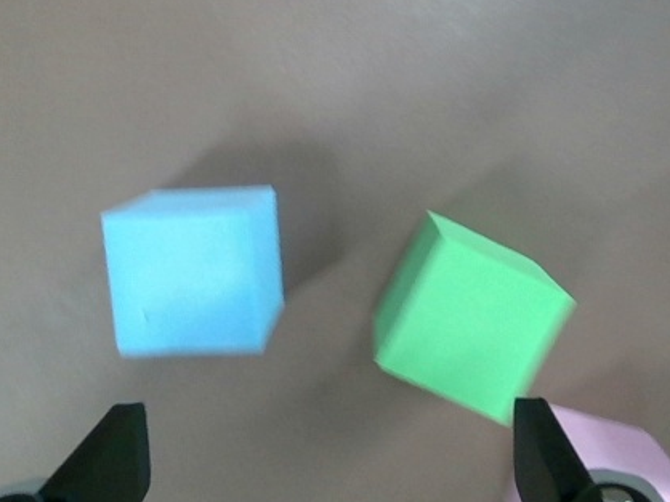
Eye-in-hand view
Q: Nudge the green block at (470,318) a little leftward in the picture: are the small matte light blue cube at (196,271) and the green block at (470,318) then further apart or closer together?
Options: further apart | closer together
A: closer together
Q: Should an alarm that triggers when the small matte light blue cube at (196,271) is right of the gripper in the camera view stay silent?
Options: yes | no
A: yes
